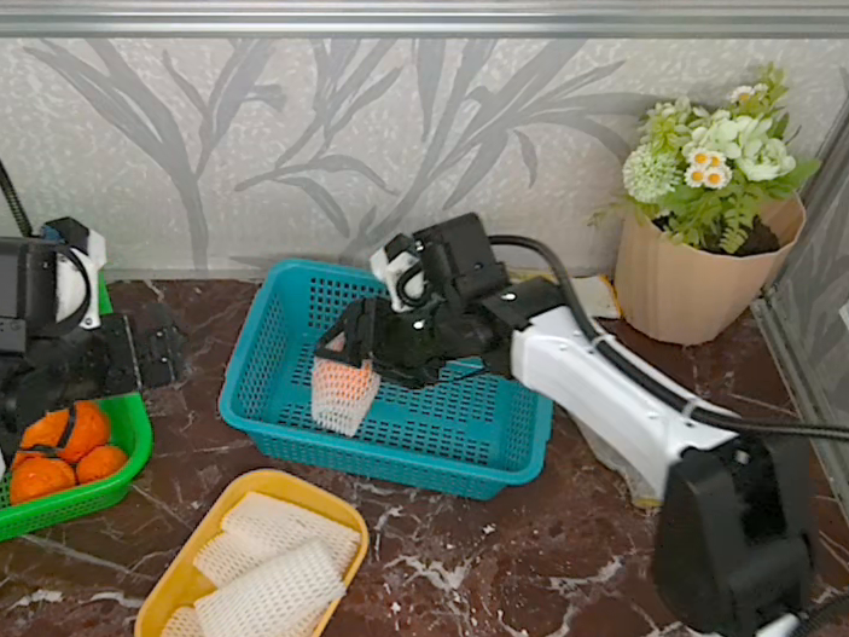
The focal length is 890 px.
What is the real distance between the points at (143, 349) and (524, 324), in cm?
30.0
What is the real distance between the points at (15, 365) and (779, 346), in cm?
102.5
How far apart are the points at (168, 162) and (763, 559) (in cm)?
82.3
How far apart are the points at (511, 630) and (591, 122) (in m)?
0.613
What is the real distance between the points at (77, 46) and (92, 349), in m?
0.468
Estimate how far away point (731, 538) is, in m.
0.559
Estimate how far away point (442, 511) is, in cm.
100.3
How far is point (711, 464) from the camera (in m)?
0.556
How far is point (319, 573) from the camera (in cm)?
84.0
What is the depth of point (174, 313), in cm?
119.0
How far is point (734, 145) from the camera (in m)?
0.914
